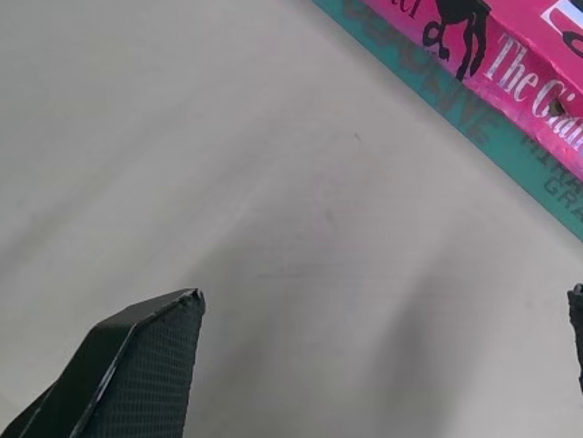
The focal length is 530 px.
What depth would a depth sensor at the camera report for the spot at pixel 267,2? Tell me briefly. About 225mm.
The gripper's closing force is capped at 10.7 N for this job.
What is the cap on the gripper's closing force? 10.7 N
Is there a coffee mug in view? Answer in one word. No
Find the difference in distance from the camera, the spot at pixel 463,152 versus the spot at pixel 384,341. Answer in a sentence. The spot at pixel 463,152 sits 47mm further back.
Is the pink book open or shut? Shut
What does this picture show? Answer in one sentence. A pink book and a teal book lie at the upper right of a pale, mostly bare surface, with dark gripper fingers at the lower edges.
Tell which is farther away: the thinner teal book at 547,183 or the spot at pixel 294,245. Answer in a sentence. It's the thinner teal book at 547,183.
